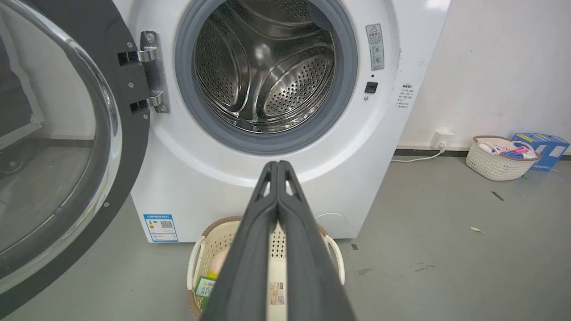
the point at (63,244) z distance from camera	22.7 cm
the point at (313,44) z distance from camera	66.9 cm
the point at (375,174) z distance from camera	52.9 cm
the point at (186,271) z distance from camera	56.2 cm
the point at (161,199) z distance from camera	50.7 cm
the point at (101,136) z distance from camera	27.7 cm
